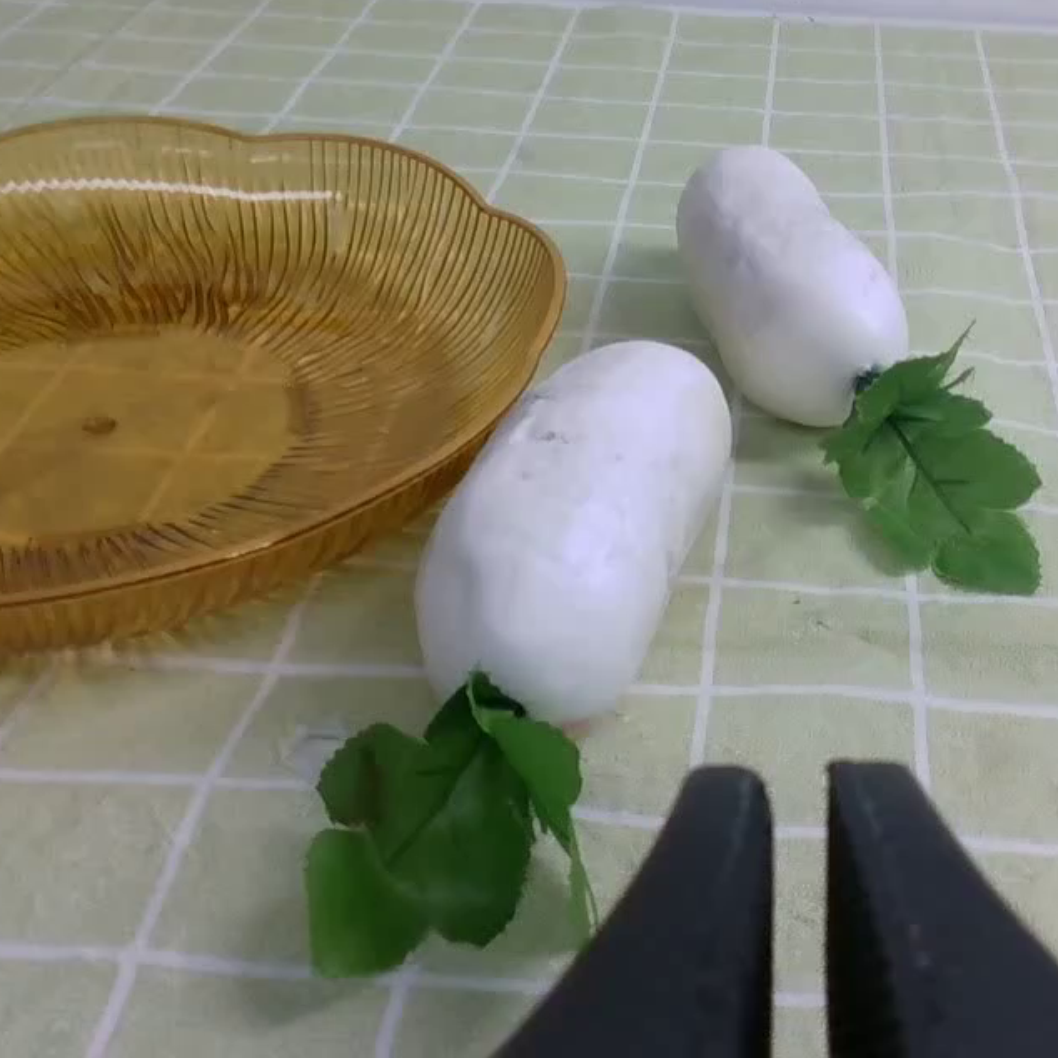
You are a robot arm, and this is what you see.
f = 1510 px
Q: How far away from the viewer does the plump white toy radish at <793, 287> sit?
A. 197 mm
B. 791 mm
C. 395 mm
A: C
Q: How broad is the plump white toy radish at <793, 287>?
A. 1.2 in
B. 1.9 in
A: B
